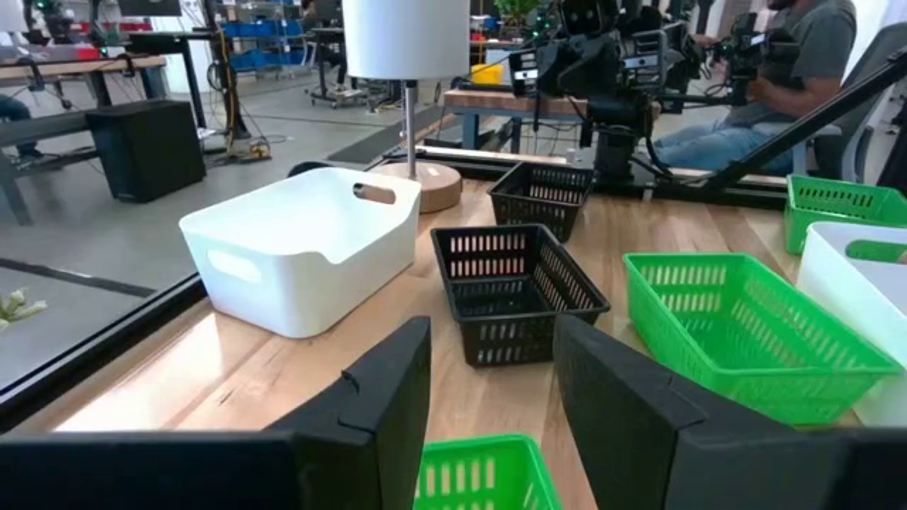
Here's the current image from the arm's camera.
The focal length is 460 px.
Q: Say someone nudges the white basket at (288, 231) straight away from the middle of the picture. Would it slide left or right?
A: Left
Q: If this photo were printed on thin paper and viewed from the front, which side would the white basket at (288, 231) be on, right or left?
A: Left
